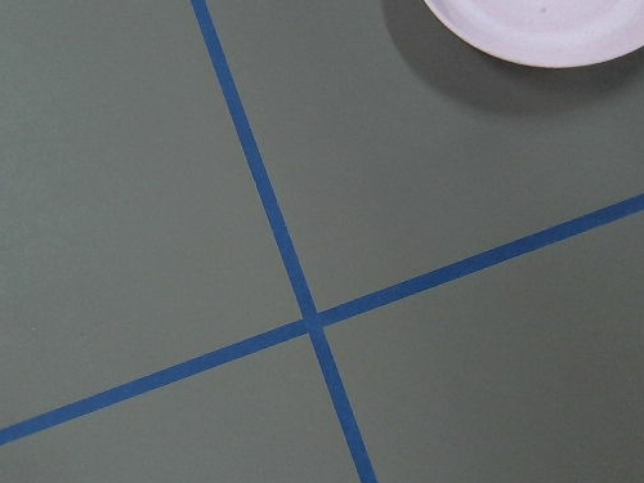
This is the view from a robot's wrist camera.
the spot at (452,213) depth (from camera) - 397 mm.
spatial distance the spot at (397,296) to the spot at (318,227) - 69 mm.
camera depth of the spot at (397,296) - 391 mm.
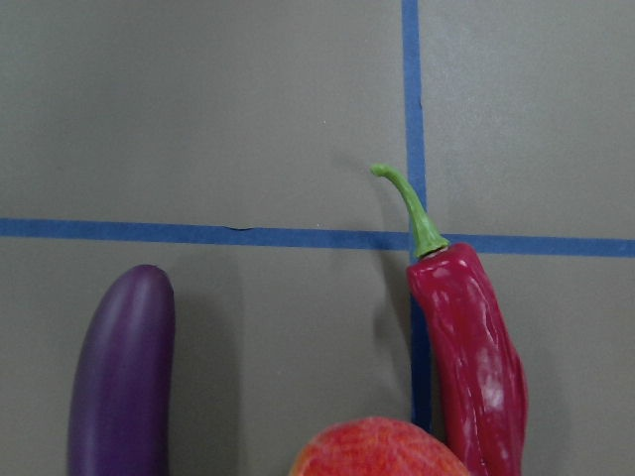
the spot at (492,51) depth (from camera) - 271 mm.
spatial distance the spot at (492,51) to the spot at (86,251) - 256 mm.
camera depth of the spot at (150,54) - 269 mm.
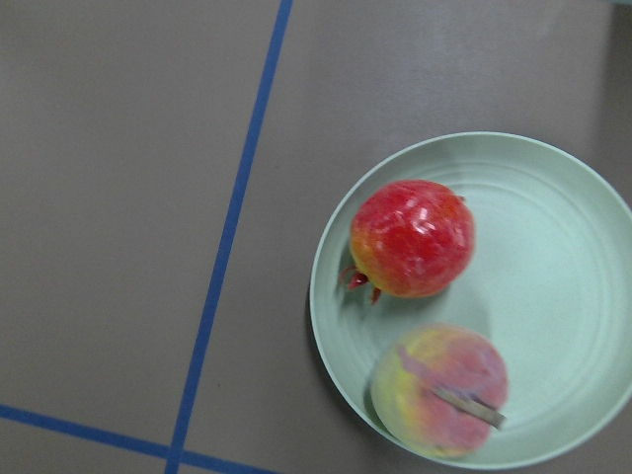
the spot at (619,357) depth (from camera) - 300 mm.
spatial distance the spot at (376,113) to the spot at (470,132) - 76 mm.
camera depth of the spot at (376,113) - 356 mm.
